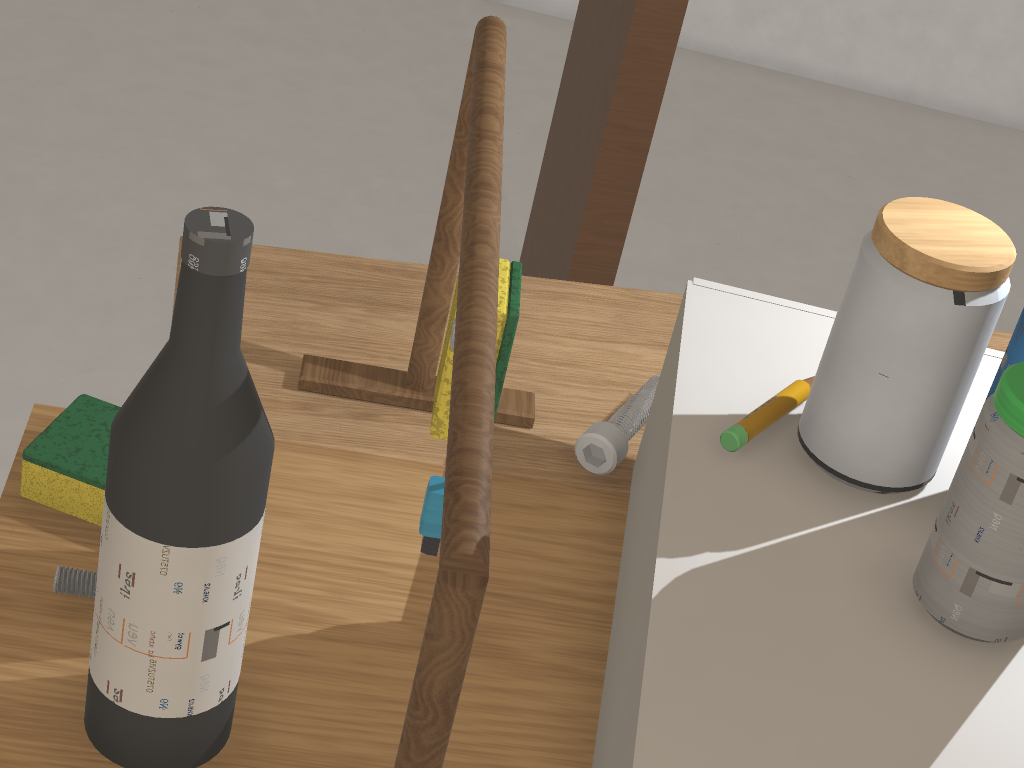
- distance from camera to the marker at (766, 415): 1026mm
- farther from lens, the spot at (467, 639) or the bolt at (615, 432): the bolt at (615, 432)
- estimated depth of the jar at (906, 344): 947mm
- sensor-to-plug at (432, 516) distance: 793mm
- depth excess of the spot at (330, 378) over the spot at (685, 591): 331mm
- the bolt at (615, 432) → the jar at (906, 344) length: 305mm
- sensor-to-spot at (89, 487) distance: 1069mm
- the spot at (75, 140) range from camera: 3205mm
